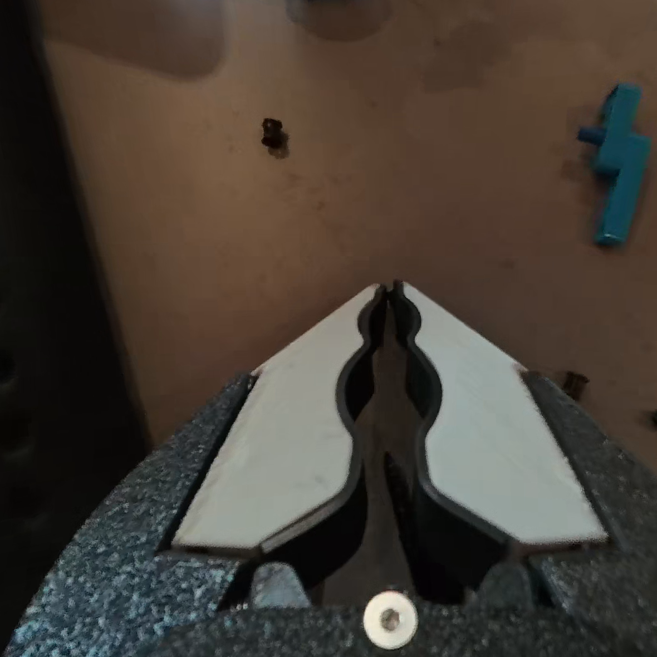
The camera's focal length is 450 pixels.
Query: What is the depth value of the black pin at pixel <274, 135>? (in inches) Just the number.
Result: 7
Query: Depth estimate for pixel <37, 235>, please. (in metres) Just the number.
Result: 0.17
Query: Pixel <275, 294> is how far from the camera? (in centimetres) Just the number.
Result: 17
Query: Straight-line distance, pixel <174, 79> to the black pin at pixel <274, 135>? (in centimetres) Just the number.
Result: 5
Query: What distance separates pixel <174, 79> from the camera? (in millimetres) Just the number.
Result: 191
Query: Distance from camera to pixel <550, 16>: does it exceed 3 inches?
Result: yep
